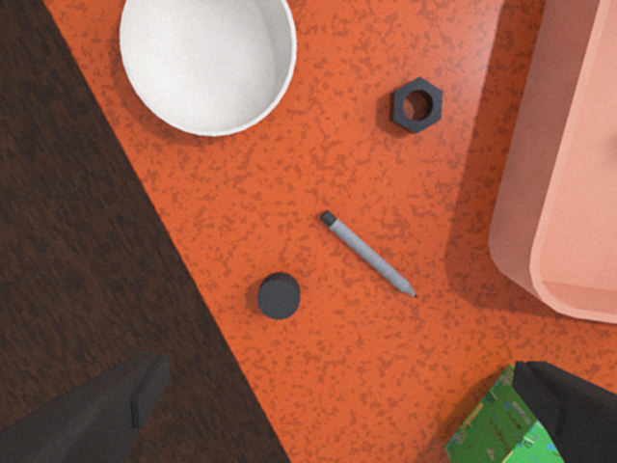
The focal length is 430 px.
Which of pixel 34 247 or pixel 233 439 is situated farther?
pixel 233 439

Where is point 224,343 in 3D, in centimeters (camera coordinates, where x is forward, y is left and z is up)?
(126.9, 25.2, -33.5)

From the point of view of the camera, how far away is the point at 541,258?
0.389m

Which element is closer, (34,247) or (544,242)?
(544,242)

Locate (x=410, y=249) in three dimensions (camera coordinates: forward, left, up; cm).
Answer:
(39.0, -9.3, -1.6)

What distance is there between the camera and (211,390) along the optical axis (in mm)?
1303

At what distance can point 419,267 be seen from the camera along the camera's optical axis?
393 millimetres

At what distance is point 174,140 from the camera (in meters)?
0.368

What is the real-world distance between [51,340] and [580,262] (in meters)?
1.374

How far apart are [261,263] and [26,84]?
107.9cm

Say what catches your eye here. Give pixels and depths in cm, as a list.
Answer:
- box [501,430]: 37.7 cm
- nut [431,105]: 34.8 cm
- bowl [208,60]: 35.0 cm
- cap [279,296]: 37.6 cm
- marker [366,253]: 37.9 cm

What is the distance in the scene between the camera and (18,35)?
108.3 cm

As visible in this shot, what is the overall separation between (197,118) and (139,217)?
3.034 feet

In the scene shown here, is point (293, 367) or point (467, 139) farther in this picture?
point (293, 367)

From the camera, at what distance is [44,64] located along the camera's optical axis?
109.8cm

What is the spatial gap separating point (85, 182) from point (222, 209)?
0.955 meters

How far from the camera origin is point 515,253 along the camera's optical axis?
1.108 ft

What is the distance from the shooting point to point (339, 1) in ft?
1.130
